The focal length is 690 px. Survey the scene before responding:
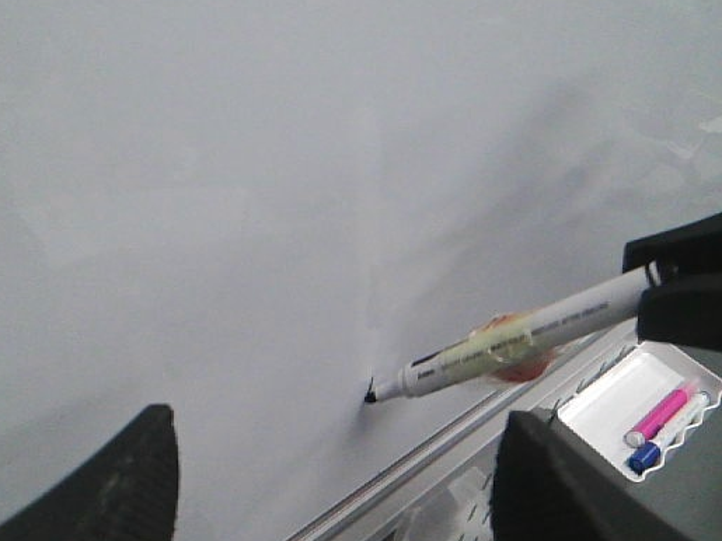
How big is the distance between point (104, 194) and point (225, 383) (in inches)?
3.50

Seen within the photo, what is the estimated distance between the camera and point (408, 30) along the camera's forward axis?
19.4 centimetres

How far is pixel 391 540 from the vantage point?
43.5cm

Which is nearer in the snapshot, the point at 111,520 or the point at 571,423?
the point at 111,520

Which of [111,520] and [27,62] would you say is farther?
[27,62]

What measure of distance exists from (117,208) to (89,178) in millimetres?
11

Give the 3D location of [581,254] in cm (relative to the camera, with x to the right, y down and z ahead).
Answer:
(12.8, -0.9, 40.6)

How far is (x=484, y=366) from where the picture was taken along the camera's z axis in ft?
0.868

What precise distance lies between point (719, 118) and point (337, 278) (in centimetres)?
35.1

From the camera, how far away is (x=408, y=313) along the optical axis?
0.287 m

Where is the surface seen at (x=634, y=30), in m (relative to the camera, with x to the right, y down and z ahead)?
(0.116, -0.102, 0.297)

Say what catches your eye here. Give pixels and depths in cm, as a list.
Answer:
- white tray (644, 407): 67.5 cm

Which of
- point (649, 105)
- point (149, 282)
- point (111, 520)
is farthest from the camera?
point (649, 105)

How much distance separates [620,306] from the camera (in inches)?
9.48

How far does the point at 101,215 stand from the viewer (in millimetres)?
154

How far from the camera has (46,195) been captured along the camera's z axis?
0.142 m

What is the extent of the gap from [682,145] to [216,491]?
13.64 inches

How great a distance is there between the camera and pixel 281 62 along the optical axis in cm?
16.8
